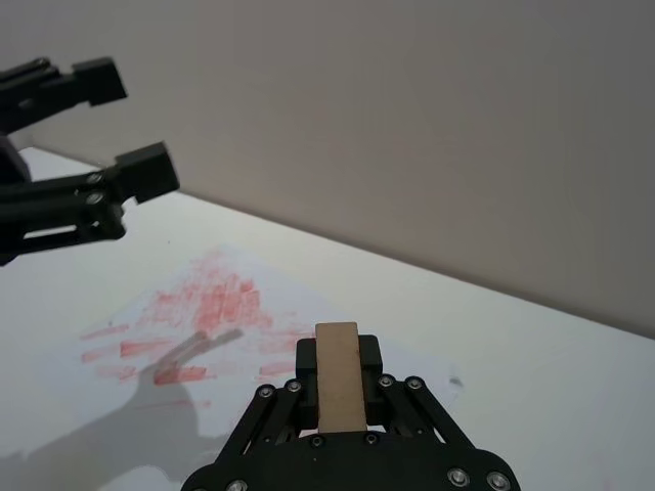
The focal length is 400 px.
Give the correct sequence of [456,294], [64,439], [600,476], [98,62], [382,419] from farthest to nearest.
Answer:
[456,294], [64,439], [600,476], [98,62], [382,419]

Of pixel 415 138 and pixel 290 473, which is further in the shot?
pixel 415 138

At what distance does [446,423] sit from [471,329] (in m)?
0.247

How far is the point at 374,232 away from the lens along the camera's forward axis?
437 mm

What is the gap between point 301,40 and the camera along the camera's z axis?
372 mm

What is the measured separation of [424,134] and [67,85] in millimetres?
269

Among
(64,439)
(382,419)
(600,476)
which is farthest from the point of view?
(64,439)

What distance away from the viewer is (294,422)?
13.5 cm

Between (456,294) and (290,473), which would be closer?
(290,473)

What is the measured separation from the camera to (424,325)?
0.360m

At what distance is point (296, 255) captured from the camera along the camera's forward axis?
442 millimetres

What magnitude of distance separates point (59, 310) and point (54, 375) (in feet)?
0.254

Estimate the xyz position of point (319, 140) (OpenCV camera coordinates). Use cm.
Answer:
(-1.0, -10.8, 41.5)

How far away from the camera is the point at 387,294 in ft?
1.291

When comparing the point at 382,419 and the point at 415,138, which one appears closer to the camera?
the point at 382,419

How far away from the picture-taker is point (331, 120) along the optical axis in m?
0.397

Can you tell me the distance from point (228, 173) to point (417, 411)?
1.393ft

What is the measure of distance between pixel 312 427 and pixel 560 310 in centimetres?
32.1

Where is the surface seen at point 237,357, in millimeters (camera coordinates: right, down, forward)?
(-77, 94, 336)

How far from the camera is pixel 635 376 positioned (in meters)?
0.315

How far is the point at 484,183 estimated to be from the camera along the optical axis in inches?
13.90

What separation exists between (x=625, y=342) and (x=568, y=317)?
0.046 metres

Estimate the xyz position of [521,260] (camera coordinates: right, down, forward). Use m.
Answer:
(0.177, 0.014, 0.369)
